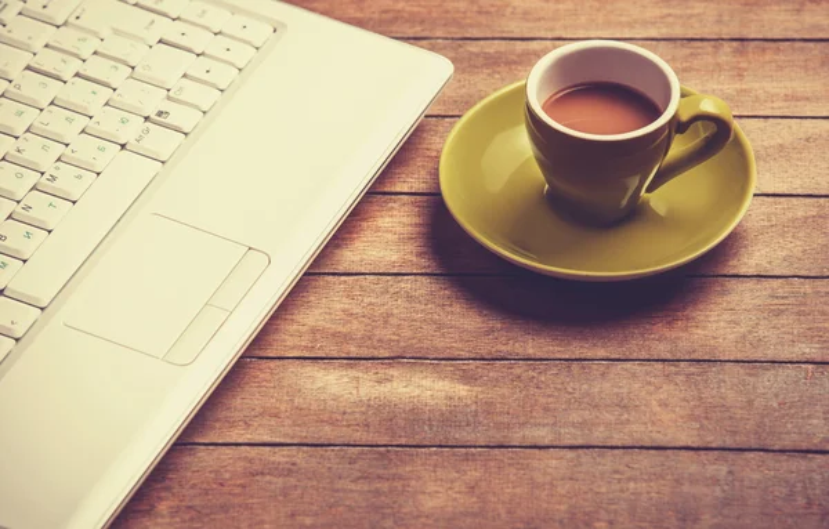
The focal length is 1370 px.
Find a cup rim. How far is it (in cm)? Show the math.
Pixel: (601, 44)
Edge pixels: (527, 82), (679, 94)
Span in pixels = sqrt((679 - 527)^2 + (94 - 82)^2) = 152 px
True span ≈ 6.5 cm
Depth = focal length * true span / span in pixels = 1370 * 6.5 / 152 = 58.6 cm
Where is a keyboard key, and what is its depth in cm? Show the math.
Pixel: (163, 65)
Edge pixels: (133, 75), (195, 55)
Span in pixels = sqrt((195 - 133)^2 + (75 - 55)^2) = 65 px
True span ≈ 2.9 cm
Depth = focal length * true span / span in pixels = 1370 * 2.9 / 65 = 61.1 cm
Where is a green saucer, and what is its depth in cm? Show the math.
Pixel: (561, 242)
Edge pixels: (442, 178), (735, 225)
Span in pixels = sqrt((735 - 442)^2 + (225 - 178)^2) = 297 px
True span ≈ 13.1 cm
Depth = focal length * true span / span in pixels = 1370 * 13.1 / 297 = 60.4 cm
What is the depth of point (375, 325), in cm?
59.3
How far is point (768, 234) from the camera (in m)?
0.61
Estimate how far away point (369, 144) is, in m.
0.60
